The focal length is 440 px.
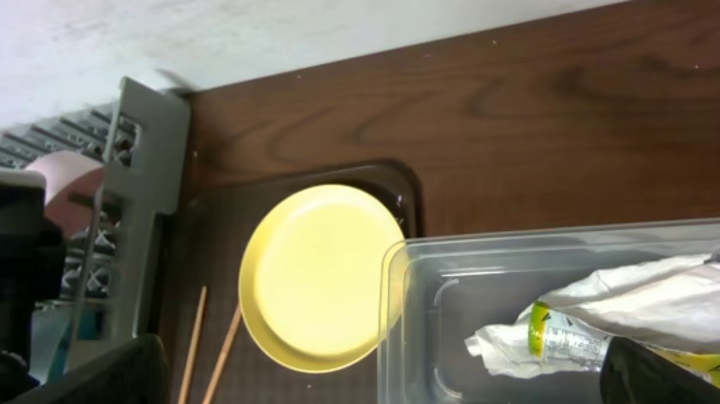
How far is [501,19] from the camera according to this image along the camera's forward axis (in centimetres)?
46.2

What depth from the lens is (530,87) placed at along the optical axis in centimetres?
43.5

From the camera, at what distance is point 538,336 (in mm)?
326

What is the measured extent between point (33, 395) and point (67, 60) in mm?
623

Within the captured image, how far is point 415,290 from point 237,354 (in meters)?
0.22

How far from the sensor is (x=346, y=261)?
0.45 m

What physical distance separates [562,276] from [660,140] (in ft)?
0.49

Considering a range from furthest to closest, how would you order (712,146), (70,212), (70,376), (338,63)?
(338,63), (70,212), (712,146), (70,376)

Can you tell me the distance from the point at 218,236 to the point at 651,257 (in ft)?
1.43

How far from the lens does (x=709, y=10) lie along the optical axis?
1.283 ft

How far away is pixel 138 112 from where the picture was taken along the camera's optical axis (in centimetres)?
53.1

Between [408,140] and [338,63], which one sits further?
[338,63]

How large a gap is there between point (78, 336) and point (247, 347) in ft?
0.53

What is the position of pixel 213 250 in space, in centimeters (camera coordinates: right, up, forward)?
(-16.9, -5.7, 51.7)

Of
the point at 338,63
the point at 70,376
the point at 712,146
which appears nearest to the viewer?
the point at 70,376

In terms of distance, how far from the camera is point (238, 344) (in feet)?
1.53

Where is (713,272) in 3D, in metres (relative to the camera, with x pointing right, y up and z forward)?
(0.257, -0.051, 0.305)

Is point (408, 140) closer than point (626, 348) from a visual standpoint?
No

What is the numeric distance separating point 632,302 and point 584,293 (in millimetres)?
33

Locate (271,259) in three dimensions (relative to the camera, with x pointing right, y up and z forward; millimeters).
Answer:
(-95, -62, 482)

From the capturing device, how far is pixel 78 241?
46.4cm

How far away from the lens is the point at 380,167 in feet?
1.53

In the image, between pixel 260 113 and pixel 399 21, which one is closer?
pixel 399 21
